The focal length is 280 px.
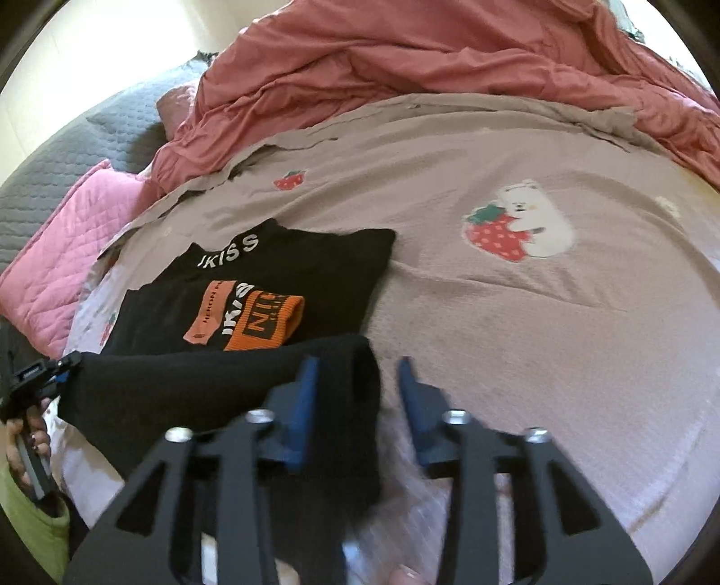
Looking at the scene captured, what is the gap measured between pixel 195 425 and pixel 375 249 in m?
0.17

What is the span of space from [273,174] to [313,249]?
0.810 feet

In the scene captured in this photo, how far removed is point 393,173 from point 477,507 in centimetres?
31.1

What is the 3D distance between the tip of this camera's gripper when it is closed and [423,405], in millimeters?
47

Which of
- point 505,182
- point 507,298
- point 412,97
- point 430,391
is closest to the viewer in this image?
point 430,391

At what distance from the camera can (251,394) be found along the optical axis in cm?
12.2

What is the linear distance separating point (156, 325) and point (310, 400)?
0.813 feet

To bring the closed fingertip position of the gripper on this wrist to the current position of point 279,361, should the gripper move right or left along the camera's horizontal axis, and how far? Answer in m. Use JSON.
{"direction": "left", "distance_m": 0.039}

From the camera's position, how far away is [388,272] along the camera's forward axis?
0.20 metres

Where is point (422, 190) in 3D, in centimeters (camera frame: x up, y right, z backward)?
(10.6, 6.5, -25.7)

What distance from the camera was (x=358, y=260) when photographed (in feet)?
0.67

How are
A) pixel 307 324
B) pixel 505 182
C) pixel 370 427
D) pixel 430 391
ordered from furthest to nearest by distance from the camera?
pixel 505 182 → pixel 307 324 → pixel 370 427 → pixel 430 391

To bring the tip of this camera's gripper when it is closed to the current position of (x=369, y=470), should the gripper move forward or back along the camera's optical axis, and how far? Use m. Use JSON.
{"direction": "back", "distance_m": 0.020}

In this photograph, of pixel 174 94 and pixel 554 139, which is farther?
pixel 174 94

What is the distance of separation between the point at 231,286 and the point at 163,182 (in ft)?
2.12

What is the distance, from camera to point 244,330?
0.20 m

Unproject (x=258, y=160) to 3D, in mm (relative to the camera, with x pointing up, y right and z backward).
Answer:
(263, -191, -464)

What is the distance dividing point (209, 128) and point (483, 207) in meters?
0.61

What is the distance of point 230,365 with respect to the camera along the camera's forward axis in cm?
12.6

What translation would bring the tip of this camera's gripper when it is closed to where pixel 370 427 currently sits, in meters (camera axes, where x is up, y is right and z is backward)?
(-0.026, 0.005, 0.008)

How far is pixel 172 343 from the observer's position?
21.7cm

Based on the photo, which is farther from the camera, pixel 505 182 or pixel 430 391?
pixel 505 182

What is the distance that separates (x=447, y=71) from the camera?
0.32 meters

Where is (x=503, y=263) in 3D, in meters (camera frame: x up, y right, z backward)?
(0.023, 0.102, -0.173)

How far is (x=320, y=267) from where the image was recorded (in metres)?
0.22

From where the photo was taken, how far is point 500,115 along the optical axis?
29.9cm

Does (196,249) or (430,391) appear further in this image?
(196,249)
